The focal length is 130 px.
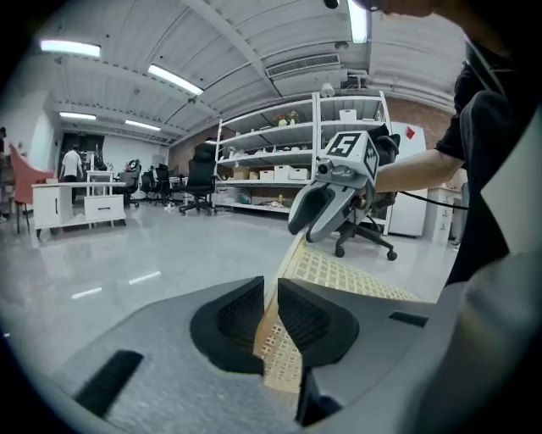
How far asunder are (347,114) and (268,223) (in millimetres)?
1968

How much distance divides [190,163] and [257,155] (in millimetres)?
1288

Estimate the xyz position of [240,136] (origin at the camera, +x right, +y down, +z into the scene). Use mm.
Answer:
(-546, -1466, 2113)

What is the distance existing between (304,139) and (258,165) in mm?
1059

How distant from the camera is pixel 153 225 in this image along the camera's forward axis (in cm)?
107.7

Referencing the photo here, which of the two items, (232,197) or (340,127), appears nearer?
(340,127)

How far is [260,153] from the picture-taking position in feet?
6.476

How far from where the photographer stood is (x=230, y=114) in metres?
2.909

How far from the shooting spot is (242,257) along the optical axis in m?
0.667

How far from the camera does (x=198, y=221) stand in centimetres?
145.6

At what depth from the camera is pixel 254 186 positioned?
8.512 ft

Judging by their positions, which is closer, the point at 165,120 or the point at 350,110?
the point at 350,110

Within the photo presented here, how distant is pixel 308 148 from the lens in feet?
7.192

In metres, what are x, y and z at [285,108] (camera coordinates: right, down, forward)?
(0.250, -1.760, 1.730)

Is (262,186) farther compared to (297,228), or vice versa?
(262,186)

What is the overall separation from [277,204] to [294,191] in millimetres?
598

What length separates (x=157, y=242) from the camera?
69.0 centimetres
